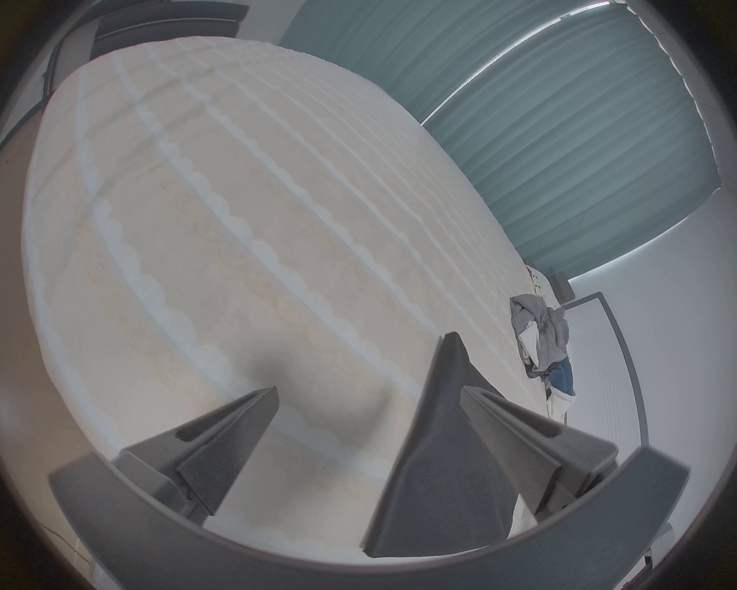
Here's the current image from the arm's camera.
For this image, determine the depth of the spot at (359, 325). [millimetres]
The camera is 165 millimetres from the spot at (359, 325).
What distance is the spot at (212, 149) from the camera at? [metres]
0.132 metres.
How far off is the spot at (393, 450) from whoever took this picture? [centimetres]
It's 13.7 centimetres away.
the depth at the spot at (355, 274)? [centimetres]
It's roughly 18.2 centimetres from the lens.
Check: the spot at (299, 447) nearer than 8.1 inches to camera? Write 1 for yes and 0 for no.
1
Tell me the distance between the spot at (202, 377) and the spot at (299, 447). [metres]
Straight line: 0.071 metres.
